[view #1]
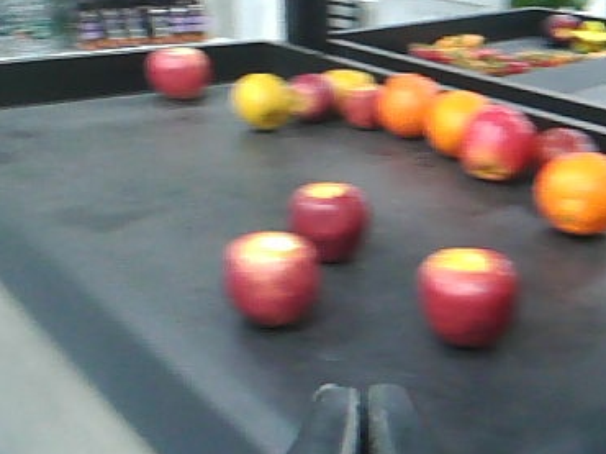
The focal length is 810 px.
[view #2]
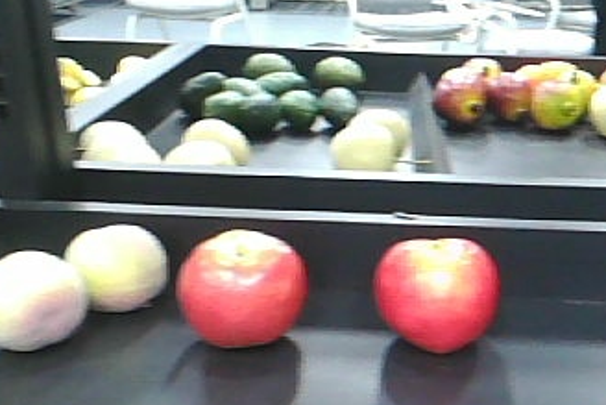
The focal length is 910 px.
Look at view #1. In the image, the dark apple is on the right.
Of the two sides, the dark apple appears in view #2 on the right.
